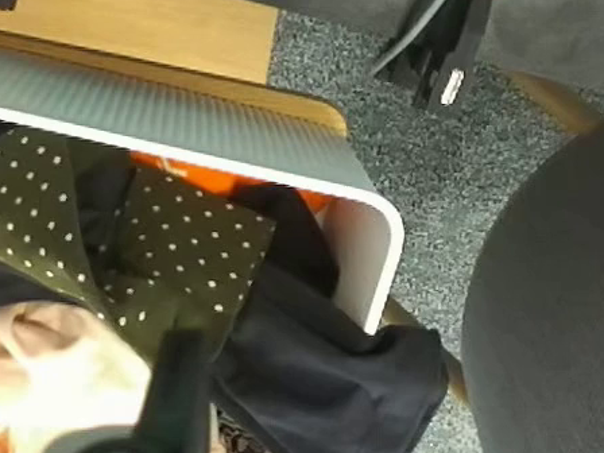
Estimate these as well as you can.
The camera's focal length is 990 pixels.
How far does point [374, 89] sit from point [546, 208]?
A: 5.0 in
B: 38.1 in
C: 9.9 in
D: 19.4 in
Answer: D: 19.4 in
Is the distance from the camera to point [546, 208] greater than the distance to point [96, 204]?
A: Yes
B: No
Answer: A: Yes
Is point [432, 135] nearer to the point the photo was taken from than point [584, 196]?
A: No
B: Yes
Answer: A: No
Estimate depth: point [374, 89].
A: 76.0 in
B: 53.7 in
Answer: B: 53.7 in
